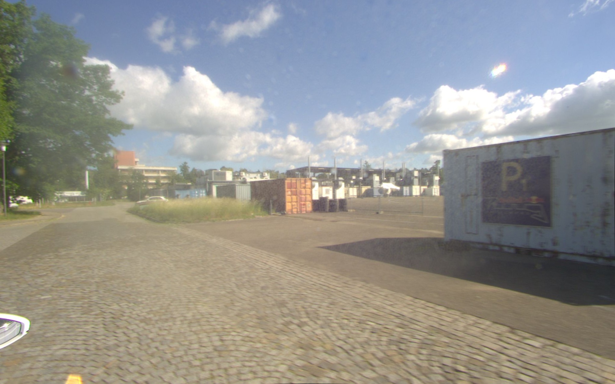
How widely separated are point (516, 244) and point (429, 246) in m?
1.97

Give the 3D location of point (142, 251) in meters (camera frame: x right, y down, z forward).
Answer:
(-4.42, 1.38, 8.39)

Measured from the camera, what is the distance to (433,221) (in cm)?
1506

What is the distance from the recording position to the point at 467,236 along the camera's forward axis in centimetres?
837

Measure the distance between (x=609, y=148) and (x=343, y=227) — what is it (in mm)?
8710

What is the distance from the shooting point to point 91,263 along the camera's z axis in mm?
6970

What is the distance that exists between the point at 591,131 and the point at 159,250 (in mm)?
10289

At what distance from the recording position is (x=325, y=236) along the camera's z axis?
10.8 meters

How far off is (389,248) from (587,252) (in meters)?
4.09

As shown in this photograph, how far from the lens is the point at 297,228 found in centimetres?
1311

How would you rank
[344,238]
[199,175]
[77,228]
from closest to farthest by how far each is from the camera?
1. [344,238]
2. [77,228]
3. [199,175]

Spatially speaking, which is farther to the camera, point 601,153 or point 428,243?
point 428,243

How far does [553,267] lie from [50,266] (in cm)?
1019

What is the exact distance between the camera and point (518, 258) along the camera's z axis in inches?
272

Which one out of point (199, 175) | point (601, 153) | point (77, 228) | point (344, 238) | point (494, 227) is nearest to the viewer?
point (601, 153)

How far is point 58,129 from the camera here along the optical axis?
26.7 metres

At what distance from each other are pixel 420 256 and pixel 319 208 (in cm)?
1773

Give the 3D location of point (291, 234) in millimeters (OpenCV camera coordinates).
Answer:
(-622, 1292, 11582)

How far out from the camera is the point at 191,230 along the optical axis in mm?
14007

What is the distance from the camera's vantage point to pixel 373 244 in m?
9.25

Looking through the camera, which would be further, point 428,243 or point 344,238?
point 344,238

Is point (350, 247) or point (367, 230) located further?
point (367, 230)

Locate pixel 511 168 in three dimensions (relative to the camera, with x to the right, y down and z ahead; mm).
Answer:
(4787, -670, 7413)
